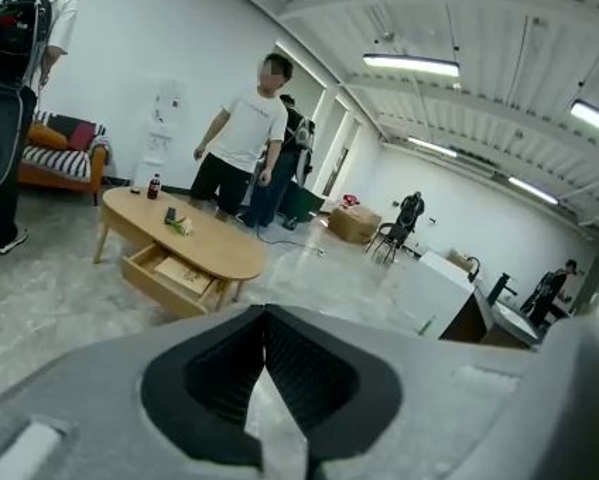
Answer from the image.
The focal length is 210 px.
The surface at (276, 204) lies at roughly 2.721m from the camera.
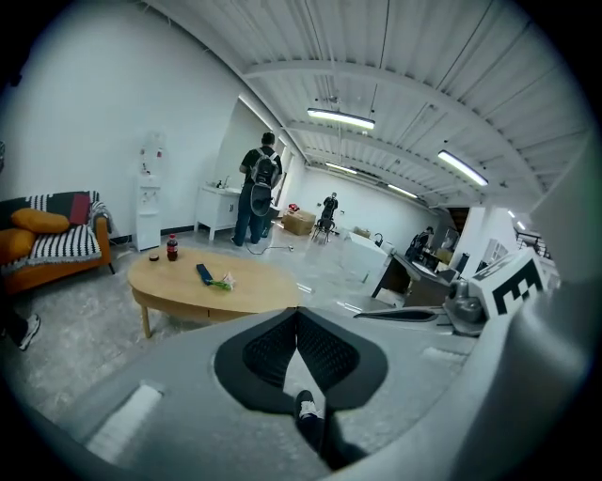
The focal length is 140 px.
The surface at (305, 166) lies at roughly 5.327m from the camera.
